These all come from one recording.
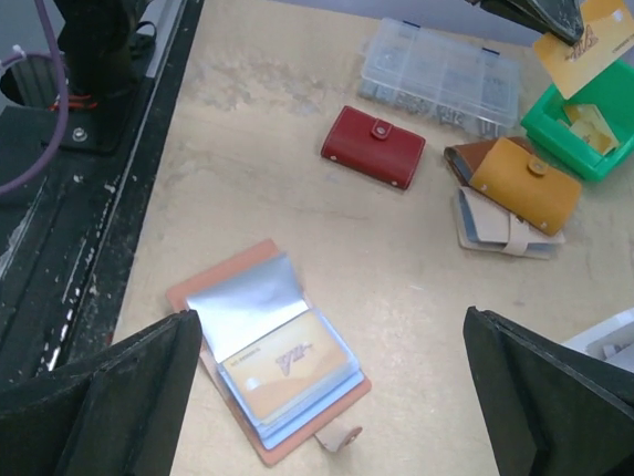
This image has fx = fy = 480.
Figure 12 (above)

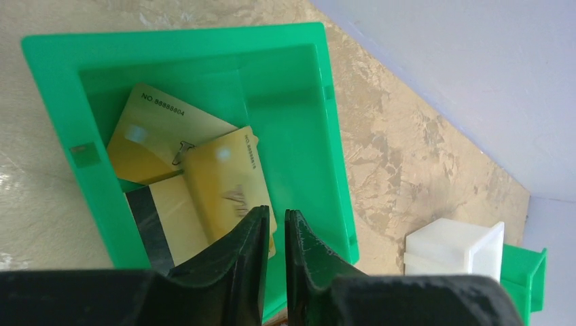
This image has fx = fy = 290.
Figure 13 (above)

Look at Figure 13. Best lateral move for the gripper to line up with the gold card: left.
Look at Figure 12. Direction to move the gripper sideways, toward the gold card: right.
